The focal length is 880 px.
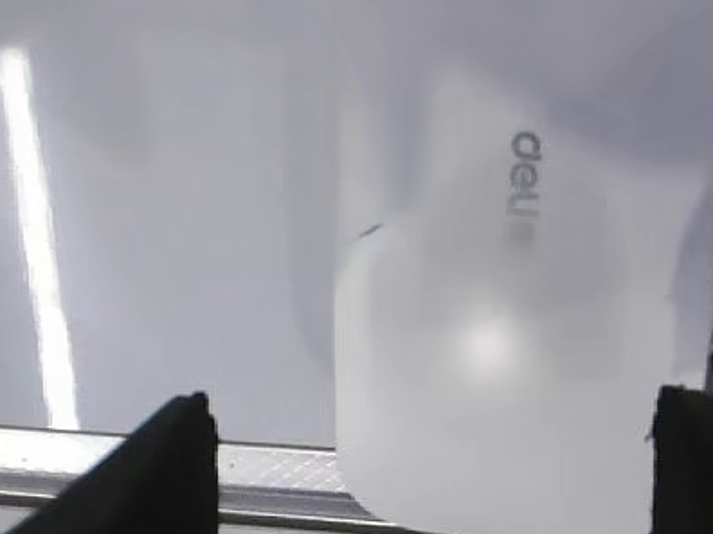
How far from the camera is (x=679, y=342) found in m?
0.139

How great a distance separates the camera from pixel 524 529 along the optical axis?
0.524 feet

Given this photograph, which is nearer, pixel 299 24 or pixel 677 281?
pixel 677 281

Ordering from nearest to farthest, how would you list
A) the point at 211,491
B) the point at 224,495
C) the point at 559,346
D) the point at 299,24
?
the point at 211,491, the point at 559,346, the point at 299,24, the point at 224,495

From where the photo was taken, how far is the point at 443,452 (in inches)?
6.16

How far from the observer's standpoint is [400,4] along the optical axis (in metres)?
0.137

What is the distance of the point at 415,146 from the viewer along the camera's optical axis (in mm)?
140

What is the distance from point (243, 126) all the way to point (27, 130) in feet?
0.153

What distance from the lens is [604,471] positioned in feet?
0.495

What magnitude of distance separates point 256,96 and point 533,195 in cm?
6.6

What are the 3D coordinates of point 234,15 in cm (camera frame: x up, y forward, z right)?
(4.9, 17.4, -2.3)

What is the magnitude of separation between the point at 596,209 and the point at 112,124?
4.05 inches

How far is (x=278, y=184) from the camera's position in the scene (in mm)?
181

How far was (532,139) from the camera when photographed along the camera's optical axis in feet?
0.441

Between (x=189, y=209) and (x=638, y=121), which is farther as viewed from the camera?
(x=189, y=209)

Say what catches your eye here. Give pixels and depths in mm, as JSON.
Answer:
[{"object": "eraser", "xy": [514, 329], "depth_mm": 144}]

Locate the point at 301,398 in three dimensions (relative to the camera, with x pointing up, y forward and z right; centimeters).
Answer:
(-2.8, 19.3, -1.2)

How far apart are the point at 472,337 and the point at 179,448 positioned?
0.057 meters
